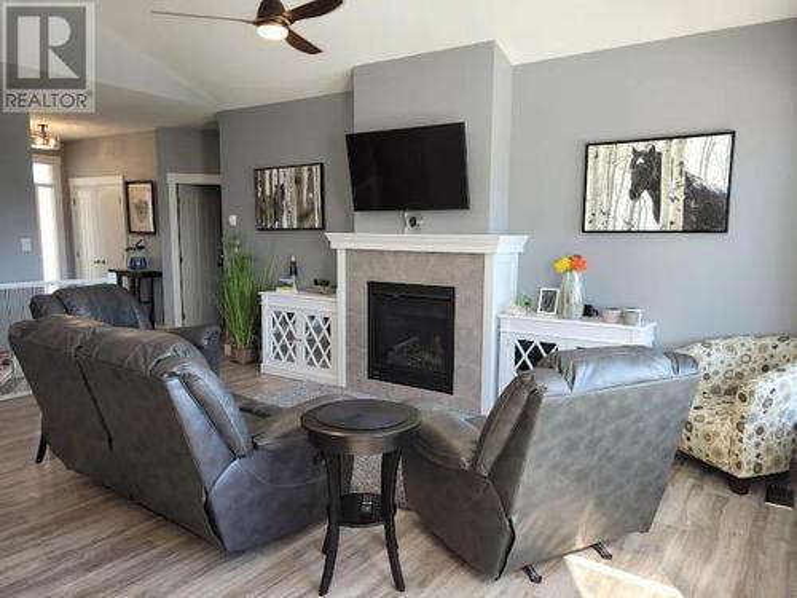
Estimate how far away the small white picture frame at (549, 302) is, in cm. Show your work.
Edges: (548, 287), (548, 315)
Actual size ≈ 22.1 cm
Size in the image = 315 - 287 = 28 px
Focal length ≈ 550 px
Distance = focal length × actual size / size in the image = 550 × 22.1 / 28 = 434.1 cm
